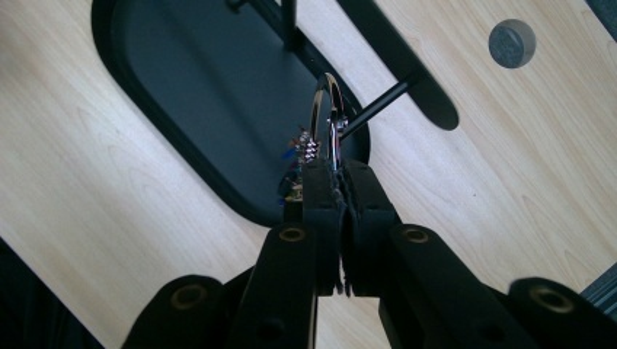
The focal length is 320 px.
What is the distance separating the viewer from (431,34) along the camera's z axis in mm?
321

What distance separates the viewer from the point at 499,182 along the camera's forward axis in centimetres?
33.0

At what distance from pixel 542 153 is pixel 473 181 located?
0.079m

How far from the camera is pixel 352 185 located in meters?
0.094

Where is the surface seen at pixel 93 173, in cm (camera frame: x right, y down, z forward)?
(-21.3, 0.0, 31.3)

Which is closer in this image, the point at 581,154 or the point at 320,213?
the point at 320,213

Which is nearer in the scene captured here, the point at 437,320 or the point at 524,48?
the point at 437,320

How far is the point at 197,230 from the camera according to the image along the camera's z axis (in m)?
0.320

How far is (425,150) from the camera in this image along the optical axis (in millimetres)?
325

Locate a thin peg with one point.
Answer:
(374, 109)

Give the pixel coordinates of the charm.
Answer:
(297, 162)

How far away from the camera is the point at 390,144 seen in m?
0.324

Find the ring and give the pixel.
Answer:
(325, 119)

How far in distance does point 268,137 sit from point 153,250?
16.4 cm

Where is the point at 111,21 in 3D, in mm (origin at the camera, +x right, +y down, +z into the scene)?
(-190, -149, 304)

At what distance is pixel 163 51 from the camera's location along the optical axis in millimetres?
309

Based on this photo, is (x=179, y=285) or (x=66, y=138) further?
(x=66, y=138)

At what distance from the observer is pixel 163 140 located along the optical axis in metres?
0.314

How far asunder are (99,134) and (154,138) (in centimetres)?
5.4

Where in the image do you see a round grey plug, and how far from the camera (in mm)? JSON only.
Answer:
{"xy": [511, 42], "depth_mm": 325}
